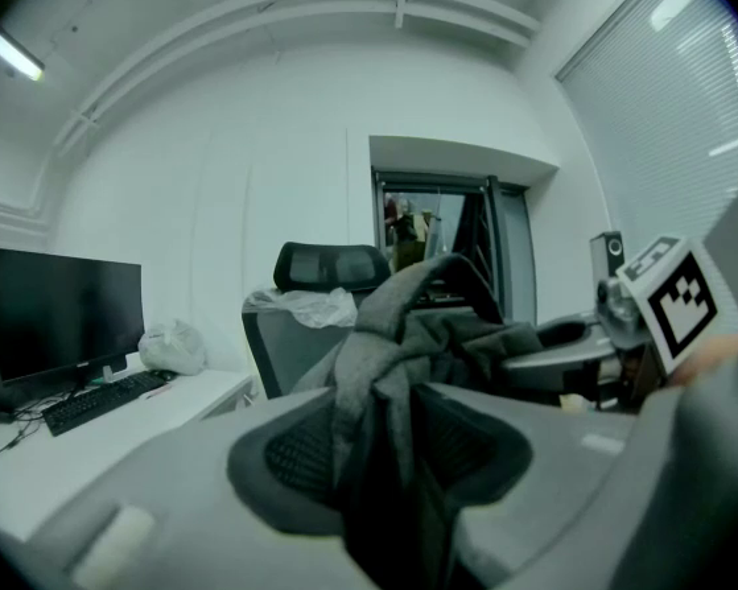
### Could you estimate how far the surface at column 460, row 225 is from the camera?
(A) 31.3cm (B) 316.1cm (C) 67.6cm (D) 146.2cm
(D) 146.2cm

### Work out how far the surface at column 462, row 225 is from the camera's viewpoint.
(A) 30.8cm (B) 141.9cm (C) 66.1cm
(B) 141.9cm

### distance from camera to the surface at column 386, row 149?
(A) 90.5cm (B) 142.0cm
(A) 90.5cm

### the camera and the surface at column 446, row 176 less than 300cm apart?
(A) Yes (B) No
(A) Yes

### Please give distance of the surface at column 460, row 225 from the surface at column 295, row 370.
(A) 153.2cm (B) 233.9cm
(A) 153.2cm

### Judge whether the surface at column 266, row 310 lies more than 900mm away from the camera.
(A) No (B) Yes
(A) No

